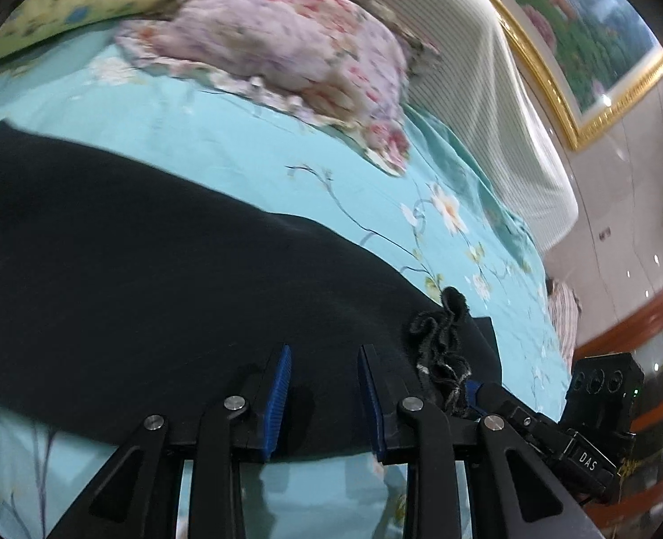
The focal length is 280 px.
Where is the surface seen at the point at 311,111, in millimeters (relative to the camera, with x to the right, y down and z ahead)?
(-25, -208, 321)

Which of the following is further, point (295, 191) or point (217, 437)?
point (295, 191)

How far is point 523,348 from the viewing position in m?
0.422

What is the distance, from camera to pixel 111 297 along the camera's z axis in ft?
0.325

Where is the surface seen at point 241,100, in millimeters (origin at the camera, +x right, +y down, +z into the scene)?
(-101, -195, 261)

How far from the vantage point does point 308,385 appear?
14.2 centimetres

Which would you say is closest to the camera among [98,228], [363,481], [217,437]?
[217,437]

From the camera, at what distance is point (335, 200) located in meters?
0.278

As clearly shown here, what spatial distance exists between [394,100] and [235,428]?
1.520ft

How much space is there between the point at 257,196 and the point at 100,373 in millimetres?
172

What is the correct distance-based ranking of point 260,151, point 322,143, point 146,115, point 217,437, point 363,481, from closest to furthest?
point 217,437 → point 363,481 → point 146,115 → point 260,151 → point 322,143

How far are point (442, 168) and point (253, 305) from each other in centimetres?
52.6

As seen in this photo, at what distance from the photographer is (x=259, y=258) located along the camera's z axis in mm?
158

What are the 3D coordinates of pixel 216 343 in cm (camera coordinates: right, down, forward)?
(-5.7, 3.6, 12.5)

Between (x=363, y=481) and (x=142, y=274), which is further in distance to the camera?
(x=363, y=481)

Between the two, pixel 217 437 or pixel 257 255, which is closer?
pixel 217 437

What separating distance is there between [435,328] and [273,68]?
0.346 m

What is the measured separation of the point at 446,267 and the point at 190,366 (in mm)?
359

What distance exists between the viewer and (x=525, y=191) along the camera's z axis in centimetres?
66.7

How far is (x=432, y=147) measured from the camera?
50.4cm

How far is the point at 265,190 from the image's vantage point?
222 millimetres

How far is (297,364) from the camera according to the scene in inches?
5.67
